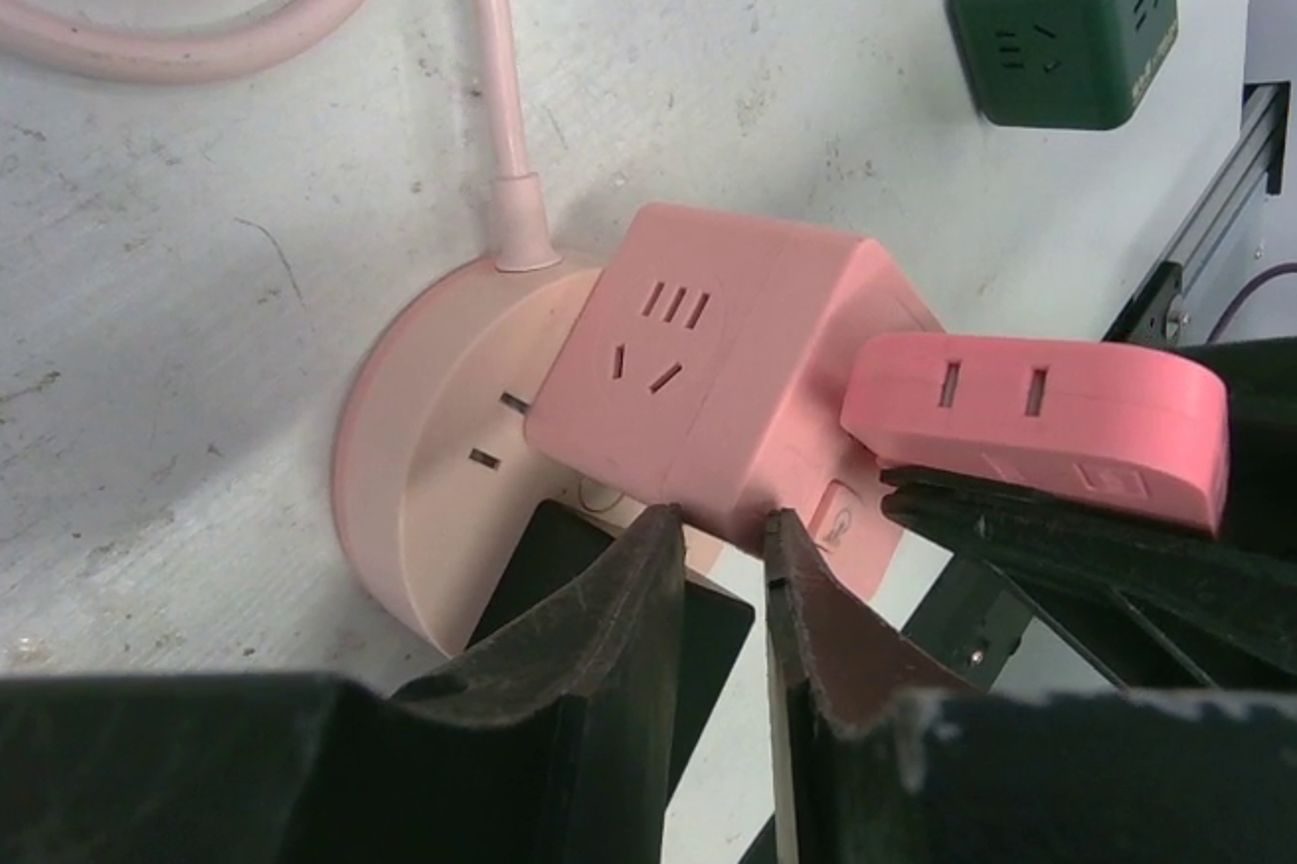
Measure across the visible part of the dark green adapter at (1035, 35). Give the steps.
Real span ≈ 7.8 cm
Endpoints: (955, 35), (1175, 35)
Span in the image = 1175 − 955 = 220 px
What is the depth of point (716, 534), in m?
0.14
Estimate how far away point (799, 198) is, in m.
0.27
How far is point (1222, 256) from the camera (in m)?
0.64
